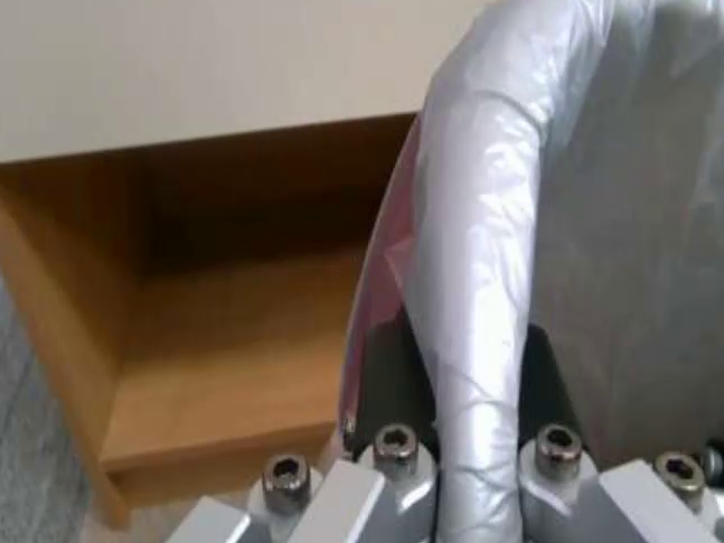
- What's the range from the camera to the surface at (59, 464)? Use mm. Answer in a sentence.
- The range from the camera to the surface at (59, 464) is 558 millimeters.
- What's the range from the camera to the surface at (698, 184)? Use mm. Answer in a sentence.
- The range from the camera to the surface at (698, 184) is 130 millimeters.
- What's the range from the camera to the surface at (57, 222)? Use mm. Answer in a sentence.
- The range from the camera to the surface at (57, 222) is 436 millimeters.
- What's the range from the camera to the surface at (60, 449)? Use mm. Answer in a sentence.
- The range from the camera to the surface at (60, 449) is 568 millimeters.
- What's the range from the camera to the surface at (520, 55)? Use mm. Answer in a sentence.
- The range from the camera to the surface at (520, 55) is 90 millimeters.
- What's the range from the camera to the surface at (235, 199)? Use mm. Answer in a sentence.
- The range from the camera to the surface at (235, 199) is 707 millimeters.
